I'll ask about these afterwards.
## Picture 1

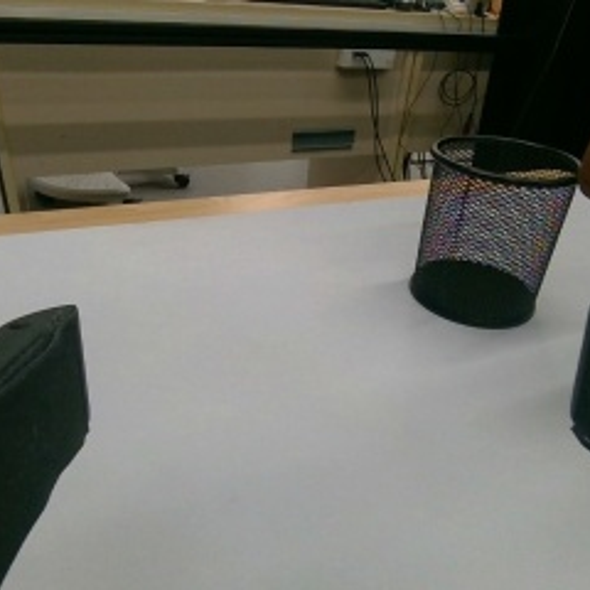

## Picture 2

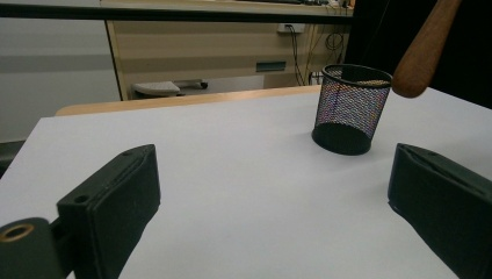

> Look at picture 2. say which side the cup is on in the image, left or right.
Right.
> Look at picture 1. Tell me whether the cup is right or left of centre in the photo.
Right.
